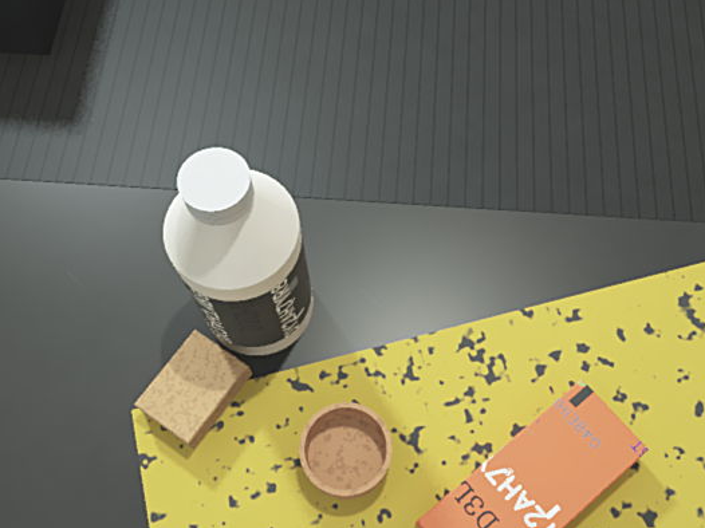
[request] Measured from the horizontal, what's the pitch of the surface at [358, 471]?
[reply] 0°
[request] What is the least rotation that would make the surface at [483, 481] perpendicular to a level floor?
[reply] 90°
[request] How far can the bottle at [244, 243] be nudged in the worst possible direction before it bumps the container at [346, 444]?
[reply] 1.8in
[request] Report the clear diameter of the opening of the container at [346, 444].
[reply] 1.7in
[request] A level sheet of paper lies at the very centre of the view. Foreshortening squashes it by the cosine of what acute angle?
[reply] 25°
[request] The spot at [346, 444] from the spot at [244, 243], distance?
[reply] 5.4in
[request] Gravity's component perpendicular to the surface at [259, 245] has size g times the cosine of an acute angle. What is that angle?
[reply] 57°
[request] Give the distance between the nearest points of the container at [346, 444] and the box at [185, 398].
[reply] 1.8in
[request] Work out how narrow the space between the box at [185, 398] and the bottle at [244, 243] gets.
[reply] 0.2in
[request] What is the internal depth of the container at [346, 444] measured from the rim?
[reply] 0.8in
